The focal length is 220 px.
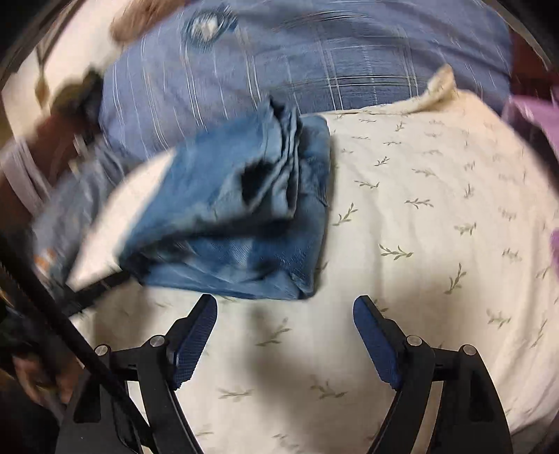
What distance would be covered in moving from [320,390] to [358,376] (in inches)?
0.92

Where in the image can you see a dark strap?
(94, 286)

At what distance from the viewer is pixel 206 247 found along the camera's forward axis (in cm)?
13.0

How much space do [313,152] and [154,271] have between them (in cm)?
18.6

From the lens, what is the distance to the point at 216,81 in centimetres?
36.0

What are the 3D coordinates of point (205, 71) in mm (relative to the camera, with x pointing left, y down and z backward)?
(169, -373, -348)

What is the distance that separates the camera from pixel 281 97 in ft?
1.17

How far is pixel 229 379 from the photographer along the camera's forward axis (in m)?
0.12

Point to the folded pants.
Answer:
(238,217)

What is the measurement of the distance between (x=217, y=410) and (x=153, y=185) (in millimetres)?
381

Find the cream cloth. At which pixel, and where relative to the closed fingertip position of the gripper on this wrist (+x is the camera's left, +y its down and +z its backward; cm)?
(437, 227), offset (-12.3, -4.5, -0.9)

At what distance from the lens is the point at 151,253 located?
6.36 inches

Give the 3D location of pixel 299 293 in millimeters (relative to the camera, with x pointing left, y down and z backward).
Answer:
(-11, 36, -137)

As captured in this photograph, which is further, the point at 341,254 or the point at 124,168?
the point at 124,168

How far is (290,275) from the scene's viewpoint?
127 millimetres

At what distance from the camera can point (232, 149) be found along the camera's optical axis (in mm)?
174

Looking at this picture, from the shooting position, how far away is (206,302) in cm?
10.0

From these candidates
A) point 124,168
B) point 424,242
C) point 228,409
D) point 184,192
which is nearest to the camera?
point 228,409

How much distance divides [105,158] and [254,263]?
0.67m

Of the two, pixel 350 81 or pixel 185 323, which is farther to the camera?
pixel 350 81
